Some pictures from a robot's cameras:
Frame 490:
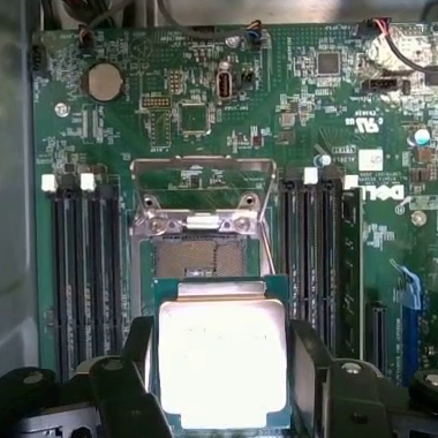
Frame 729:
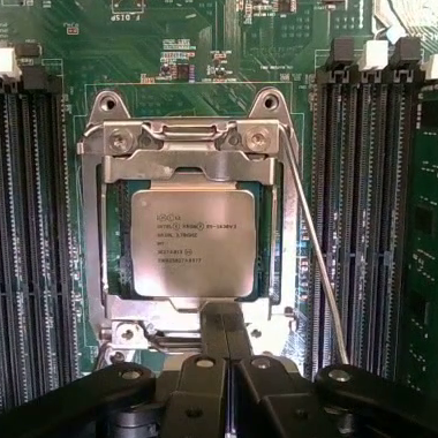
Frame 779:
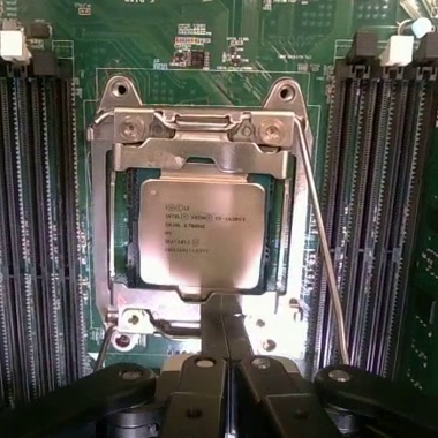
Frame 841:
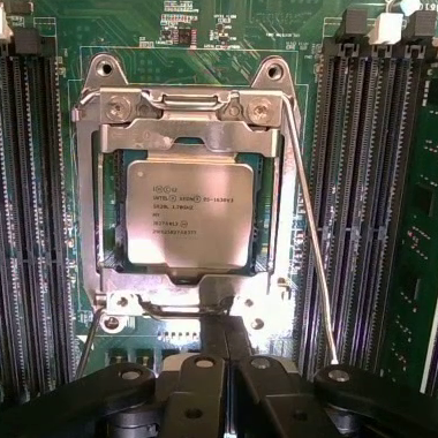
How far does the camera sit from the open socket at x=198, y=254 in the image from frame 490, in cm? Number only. 24.9
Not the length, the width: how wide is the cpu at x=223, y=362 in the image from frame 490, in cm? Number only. 3.8
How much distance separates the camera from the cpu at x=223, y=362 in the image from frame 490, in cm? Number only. 13.3
